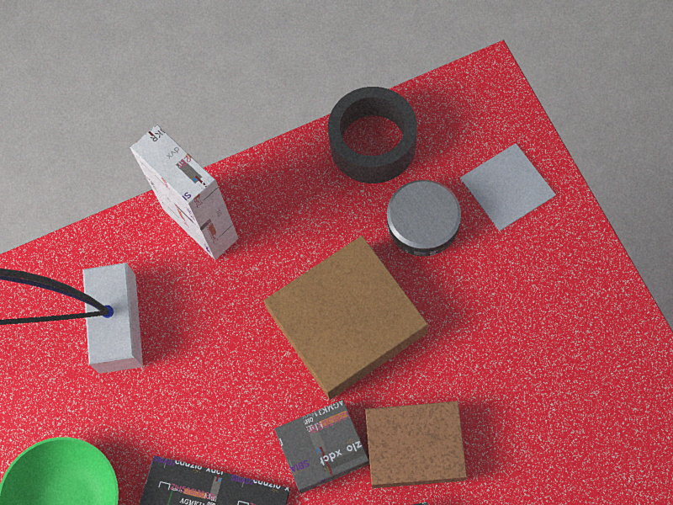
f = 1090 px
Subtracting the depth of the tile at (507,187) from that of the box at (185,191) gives -0.6 ft.
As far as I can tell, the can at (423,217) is 4.1 ft from the camera.
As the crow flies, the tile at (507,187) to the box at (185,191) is 1.3 ft.
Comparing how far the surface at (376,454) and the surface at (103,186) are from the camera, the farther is the surface at (103,186).
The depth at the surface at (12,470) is 3.8 ft.
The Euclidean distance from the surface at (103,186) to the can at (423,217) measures 3.9 ft.
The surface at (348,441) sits 3.8 ft from the camera.
